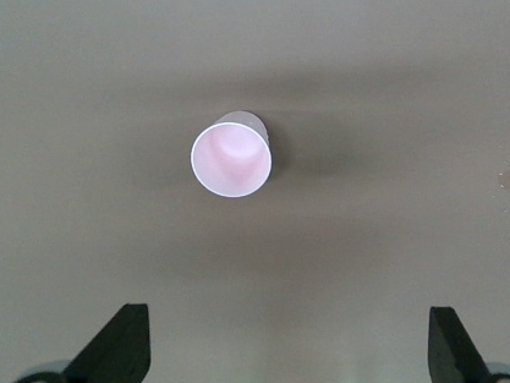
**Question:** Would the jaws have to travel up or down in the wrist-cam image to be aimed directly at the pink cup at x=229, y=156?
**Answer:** up

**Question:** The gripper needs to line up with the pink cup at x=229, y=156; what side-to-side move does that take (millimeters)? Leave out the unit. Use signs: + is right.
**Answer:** -92

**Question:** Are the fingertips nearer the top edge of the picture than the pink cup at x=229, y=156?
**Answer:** no

